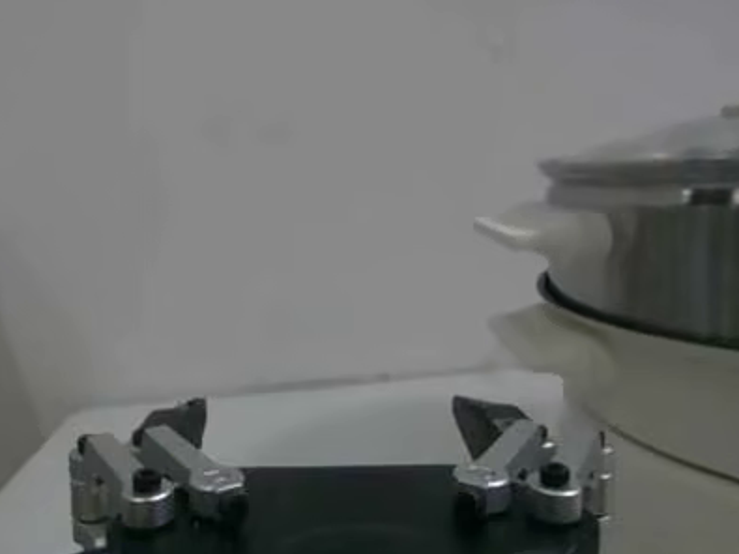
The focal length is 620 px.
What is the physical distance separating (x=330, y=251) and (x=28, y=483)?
0.35 m

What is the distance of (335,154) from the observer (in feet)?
2.05

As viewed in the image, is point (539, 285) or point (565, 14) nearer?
point (539, 285)

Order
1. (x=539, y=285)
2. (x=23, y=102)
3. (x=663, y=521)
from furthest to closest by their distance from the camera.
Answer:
(x=23, y=102), (x=539, y=285), (x=663, y=521)

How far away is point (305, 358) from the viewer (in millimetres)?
662

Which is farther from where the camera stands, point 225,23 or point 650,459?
point 225,23

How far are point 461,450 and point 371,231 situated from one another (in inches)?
9.51

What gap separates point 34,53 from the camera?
57.9 cm

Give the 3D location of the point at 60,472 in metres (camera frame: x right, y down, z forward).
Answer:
(-0.263, 0.167, 0.498)

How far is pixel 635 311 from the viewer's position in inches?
11.25

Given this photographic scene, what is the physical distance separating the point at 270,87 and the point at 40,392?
1.357ft

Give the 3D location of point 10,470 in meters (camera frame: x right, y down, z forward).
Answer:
(-0.408, 0.220, 0.656)

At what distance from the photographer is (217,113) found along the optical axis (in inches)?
23.93

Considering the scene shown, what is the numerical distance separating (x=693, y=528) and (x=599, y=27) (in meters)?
0.50

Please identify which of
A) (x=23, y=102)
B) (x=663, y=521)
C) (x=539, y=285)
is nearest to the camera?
(x=663, y=521)

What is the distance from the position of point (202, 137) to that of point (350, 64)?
0.541 feet

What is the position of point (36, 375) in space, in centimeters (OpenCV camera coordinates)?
(-36.6, 10.8, 63.9)

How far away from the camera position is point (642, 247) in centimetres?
27.8

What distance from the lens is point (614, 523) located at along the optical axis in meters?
0.31

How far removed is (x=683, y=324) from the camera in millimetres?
267

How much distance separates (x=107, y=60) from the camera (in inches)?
23.14

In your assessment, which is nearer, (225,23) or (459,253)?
(225,23)

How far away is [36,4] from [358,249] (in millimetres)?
406
